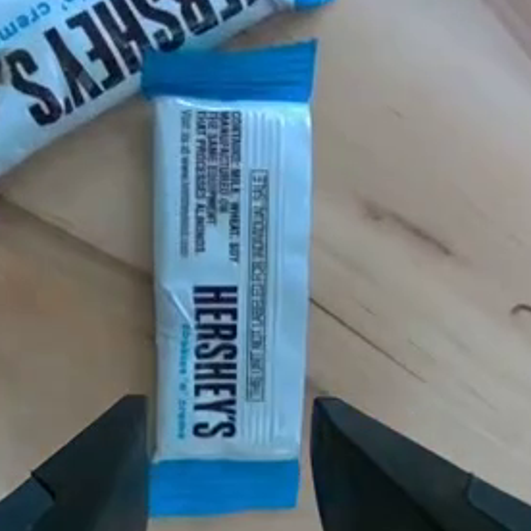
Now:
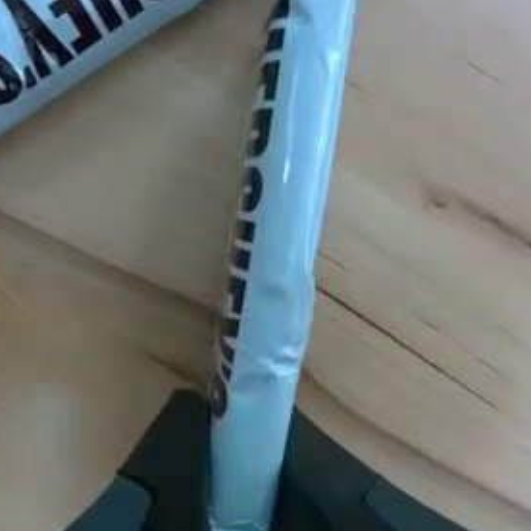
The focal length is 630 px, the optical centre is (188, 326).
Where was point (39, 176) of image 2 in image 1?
[64, 185]
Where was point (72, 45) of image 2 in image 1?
[102, 83]
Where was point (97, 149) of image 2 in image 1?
[112, 165]
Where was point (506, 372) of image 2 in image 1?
[430, 351]
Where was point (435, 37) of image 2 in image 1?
[371, 92]
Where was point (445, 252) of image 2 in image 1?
[381, 255]
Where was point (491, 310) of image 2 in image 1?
[417, 301]
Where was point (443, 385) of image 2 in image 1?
[381, 362]
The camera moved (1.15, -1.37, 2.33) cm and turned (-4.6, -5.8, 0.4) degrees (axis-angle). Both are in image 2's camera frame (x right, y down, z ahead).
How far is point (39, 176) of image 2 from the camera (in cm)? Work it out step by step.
Match in image 1: (64, 185)
Lens distortion: small
Corrected for the turn = (64, 185) rotated by (4.6, 5.8, -0.4) degrees = (126, 134)
Parallax in x = 126 - 39 = 87 px
Pixels from centre = 126 - 188 = -62 px
Depth = (focal length · move right - pixels from centre · move ahead) / parallax = (630 · 1.15 - (-62) · 2.33) / 87 = (724.5 - (-144.46)) / 87 = 868.96 / 87 = 10.0 cm
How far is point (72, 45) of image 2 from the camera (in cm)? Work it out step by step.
Match in image 1: (102, 83)
Lens distortion: small
Corrected for the turn = (102, 83) rotated by (4.6, 5.8, -0.4) degrees = (163, 26)
Parallax in x = 163 - 72 = 91 px
Pixels from centre = 163 - 188 = -25 px
Depth = (focal length · move right - pixels from centre · move ahead) / parallax = (630 · 1.15 - (-25) · 2.33) / 91 = (724.5 - (-58.25)) / 91 = 782.75 / 91 = 8.6 cm
